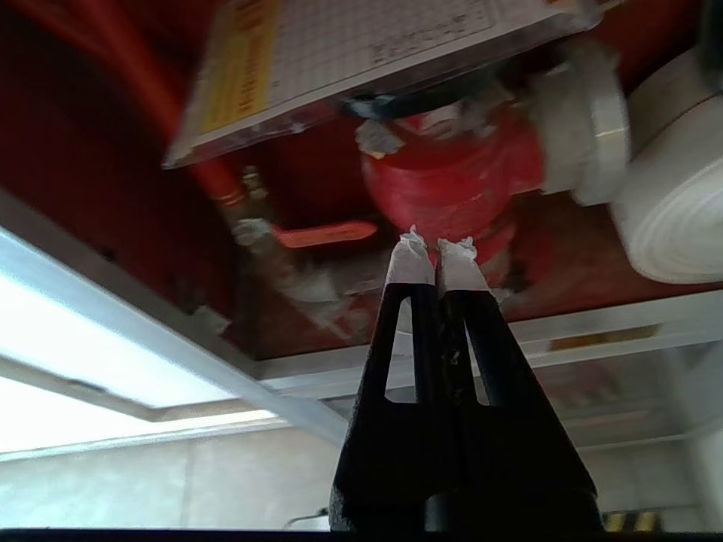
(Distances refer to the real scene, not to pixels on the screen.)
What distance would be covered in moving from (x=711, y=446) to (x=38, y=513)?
1866mm

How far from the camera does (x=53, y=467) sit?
1.598m

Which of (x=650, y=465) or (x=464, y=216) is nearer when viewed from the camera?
(x=464, y=216)

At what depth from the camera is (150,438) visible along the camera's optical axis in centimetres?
148.2

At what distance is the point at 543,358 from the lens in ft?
1.487

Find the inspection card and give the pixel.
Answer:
(352, 56)

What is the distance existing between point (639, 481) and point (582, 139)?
46.62 inches

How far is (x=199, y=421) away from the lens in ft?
4.534

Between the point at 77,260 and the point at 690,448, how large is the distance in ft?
4.410

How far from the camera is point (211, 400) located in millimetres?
1333

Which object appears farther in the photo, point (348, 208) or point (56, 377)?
point (56, 377)

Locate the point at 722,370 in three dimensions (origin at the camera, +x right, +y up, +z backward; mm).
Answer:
(438, -121, -566)

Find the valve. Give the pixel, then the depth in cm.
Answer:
(449,177), 28.6 cm

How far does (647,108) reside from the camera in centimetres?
34.1

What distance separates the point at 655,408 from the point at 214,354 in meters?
0.674

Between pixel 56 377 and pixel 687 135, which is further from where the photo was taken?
pixel 56 377

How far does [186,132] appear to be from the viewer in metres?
0.249

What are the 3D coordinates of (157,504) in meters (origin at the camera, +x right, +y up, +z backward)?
(-0.588, -0.680, -1.462)

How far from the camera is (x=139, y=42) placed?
0.276 meters
